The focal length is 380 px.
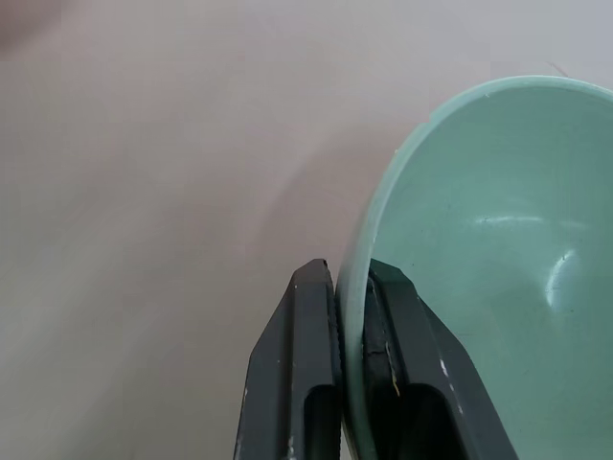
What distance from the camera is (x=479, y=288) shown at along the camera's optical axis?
125 millimetres

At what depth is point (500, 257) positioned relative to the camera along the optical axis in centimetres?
12.7

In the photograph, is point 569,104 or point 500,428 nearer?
point 500,428

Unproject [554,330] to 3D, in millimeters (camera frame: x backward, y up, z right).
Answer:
(-127, -34, 86)

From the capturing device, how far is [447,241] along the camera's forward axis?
121mm

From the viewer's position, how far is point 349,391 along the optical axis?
0.064 meters

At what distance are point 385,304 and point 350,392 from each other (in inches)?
0.65

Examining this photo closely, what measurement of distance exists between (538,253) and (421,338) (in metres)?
0.092

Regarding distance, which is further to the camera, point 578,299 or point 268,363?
point 578,299

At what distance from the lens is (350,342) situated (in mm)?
66

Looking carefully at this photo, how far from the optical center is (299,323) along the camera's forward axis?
65mm

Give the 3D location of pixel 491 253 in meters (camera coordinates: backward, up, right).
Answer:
(-0.126, -0.008, 0.064)

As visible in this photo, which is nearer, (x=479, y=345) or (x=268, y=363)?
(x=268, y=363)

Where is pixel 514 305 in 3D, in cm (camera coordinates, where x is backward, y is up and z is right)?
(-12.6, -2.5, 7.2)

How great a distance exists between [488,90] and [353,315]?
0.185ft

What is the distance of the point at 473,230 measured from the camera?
0.408 feet

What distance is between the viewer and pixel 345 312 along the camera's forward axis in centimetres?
6.9

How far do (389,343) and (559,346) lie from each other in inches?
3.88

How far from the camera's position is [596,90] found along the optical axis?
8.9 cm

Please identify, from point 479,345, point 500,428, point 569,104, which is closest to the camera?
point 500,428

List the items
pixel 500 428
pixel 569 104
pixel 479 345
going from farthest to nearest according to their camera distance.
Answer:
1. pixel 479 345
2. pixel 569 104
3. pixel 500 428
